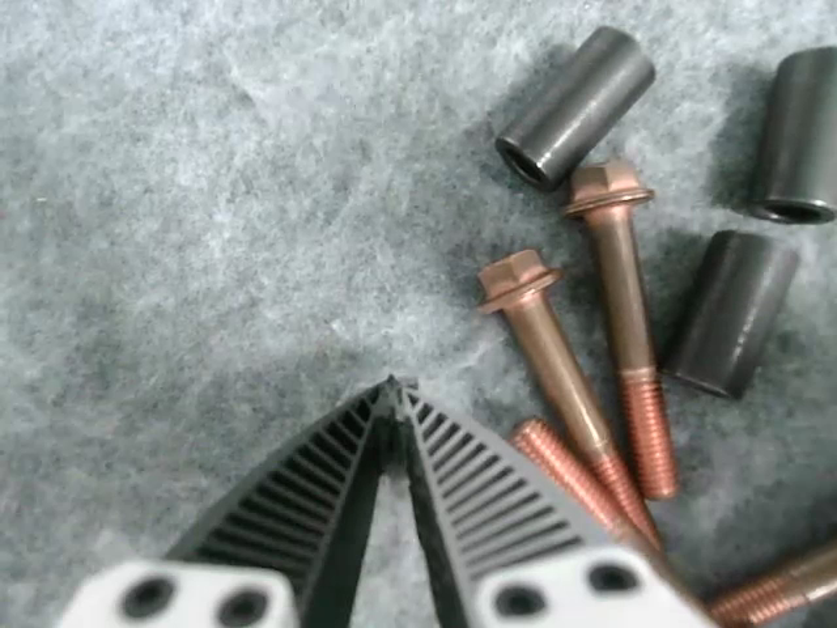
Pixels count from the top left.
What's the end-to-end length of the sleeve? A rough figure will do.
33 millimeters
